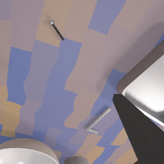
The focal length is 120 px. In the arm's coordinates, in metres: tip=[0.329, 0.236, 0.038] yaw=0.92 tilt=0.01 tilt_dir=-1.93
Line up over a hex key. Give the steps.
Hex key: at (96, 121)
Where the gripper would land: (56, 63)
Error right in the image ≈ 0.068 m
Error up in the image ≈ -0.111 m
Image right, in the arm's axes = (cos(yaw), sin(yaw)) = (cos(0.92), sin(0.92)) = (0.606, 0.796)
Image up, in the arm's axes = (-sin(yaw), cos(yaw)) = (-0.796, 0.606)
Move = error right · image right + error up · image up = 0.068 · (0.606, 0.796) + (-0.111) · (-0.796, 0.606) = (0.130, -0.013) m
Goal = tip + move = (0.329, 0.236) + (0.130, -0.013) = (0.459, 0.223) m
Length of the move = √(0.130² + (-0.013)²) = 0.131 m
Already lined up (within 0.02 m)? 0.131 ≥ 0.02, so no
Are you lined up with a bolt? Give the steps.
Bolt: at (56, 30)
Where the gripper would land: (56, 63)
Error right in the image ≈ 0.002 m
Error up in the image ≈ 0.044 m
Image right, in the arm's axes = (cos(yaw), sin(yaw)) = (cos(0.92), sin(0.92)) = (0.606, 0.796)
Image up, in the arm's axes = (-sin(yaw), cos(yaw)) = (-0.796, 0.606)
Move = error right · image right + error up · image up = 0.002 · (0.606, 0.796) + 0.044 · (-0.796, 0.606) = (-0.034, 0.028) m
Goal = tip + move = (0.329, 0.236) + (-0.034, 0.028) = (0.295, 0.264) m
Length of the move = √((-0.034)² + 0.028²) = 0.044 m
Lined up (within 0.02 m)? 0.044 ≥ 0.02, so no
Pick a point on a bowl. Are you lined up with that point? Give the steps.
Bowl: at (22, 154)
Where the gripper would land: (56, 63)
Error right in the image ≈ -0.091 m
Error up in the image ≈ -0.226 m
Image right, in the arm's axes = (cos(yaw), sin(yaw)) = (cos(0.92), sin(0.92)) = (0.606, 0.796)
Image up, in the arm's axes = (-sin(yaw), cos(yaw)) = (-0.796, 0.606)
Move = error right · image right + error up · image up = -0.091 · (0.606, 0.796) + (-0.226) · (-0.796, 0.606) = (0.125, -0.209) m
Goal = tip + move = (0.329, 0.236) + (0.125, -0.209) = (0.454, 0.027) m
Length of the move = √(0.125² + (-0.209)²) = 0.244 m
Lined up (within 0.02 m)? 0.244 ≥ 0.02, so no
